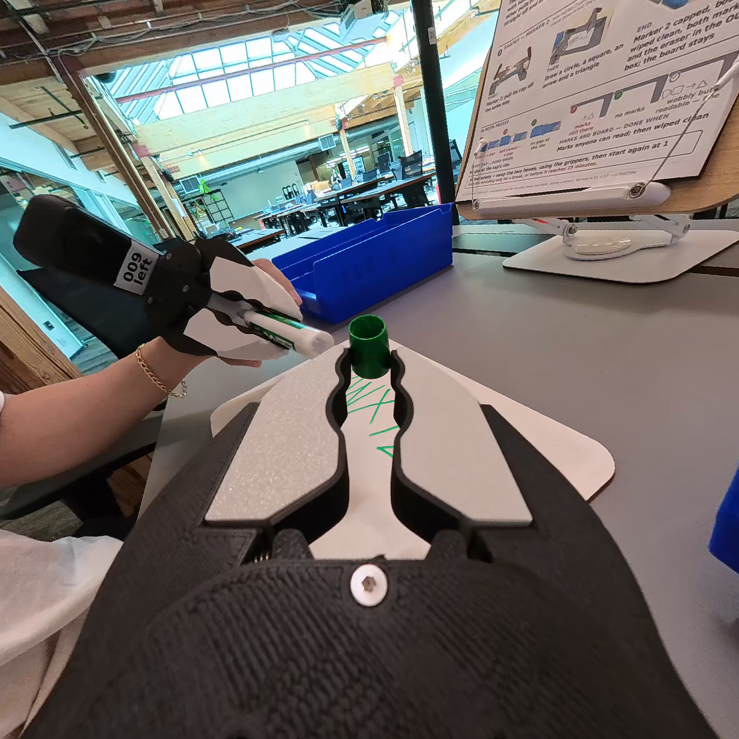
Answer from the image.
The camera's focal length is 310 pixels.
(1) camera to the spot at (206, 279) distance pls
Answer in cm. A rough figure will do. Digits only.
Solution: 25
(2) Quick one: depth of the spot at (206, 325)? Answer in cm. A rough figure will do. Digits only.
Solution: 24
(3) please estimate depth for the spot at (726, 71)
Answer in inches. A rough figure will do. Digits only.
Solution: 9
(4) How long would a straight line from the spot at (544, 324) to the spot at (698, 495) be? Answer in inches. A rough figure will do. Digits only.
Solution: 8
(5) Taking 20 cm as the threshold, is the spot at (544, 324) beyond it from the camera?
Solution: yes
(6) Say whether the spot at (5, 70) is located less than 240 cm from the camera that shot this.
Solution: no
